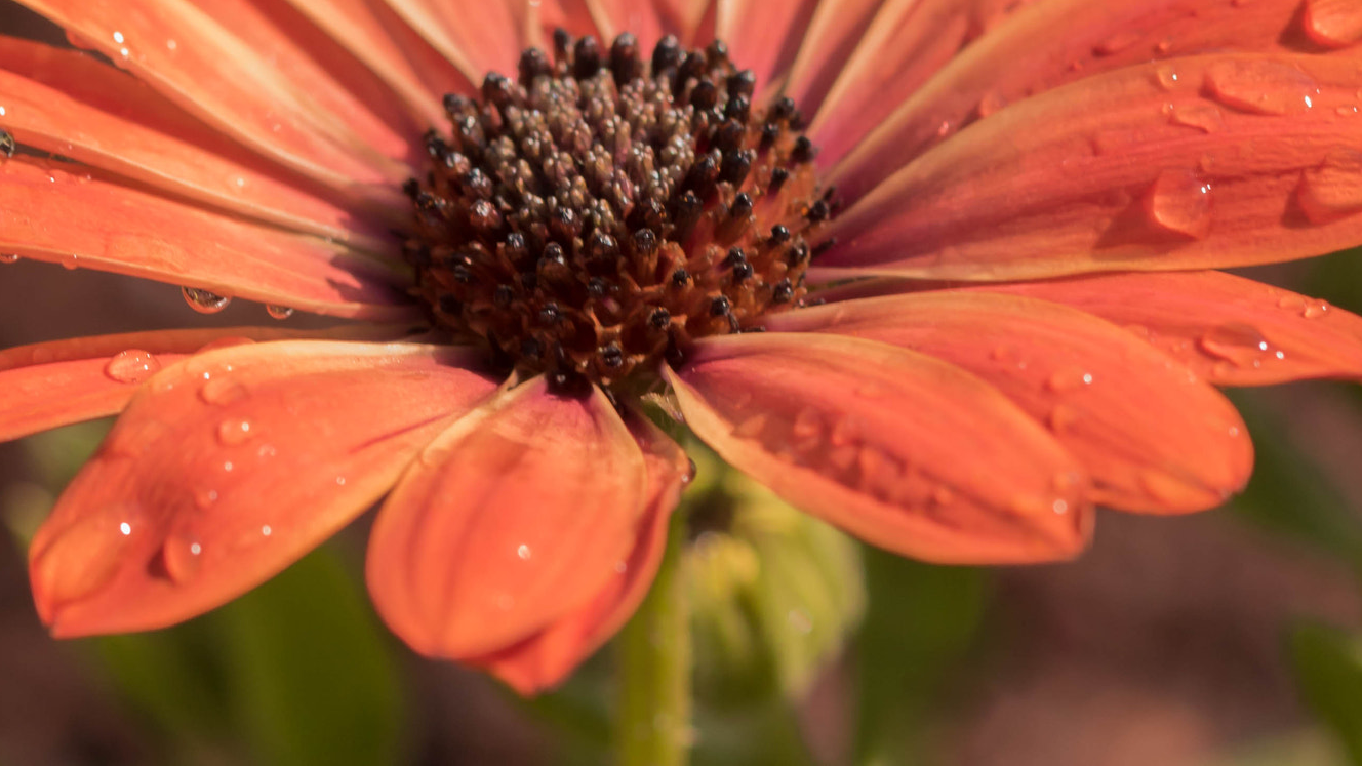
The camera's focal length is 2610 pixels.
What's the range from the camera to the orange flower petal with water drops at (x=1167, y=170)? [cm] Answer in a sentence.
The orange flower petal with water drops at (x=1167, y=170) is at a depth of 8.0 cm.

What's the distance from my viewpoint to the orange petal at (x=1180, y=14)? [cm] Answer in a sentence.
From the lens, the orange petal at (x=1180, y=14) is about 8.5 cm away.

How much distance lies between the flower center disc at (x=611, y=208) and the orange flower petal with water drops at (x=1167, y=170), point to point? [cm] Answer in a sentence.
The distance from the flower center disc at (x=611, y=208) to the orange flower petal with water drops at (x=1167, y=170) is 2.2 cm.

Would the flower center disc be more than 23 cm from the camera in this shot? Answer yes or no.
no

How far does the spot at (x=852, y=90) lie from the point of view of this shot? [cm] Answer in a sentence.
The z-distance from the camera to the spot at (x=852, y=90) is 9.7 cm.

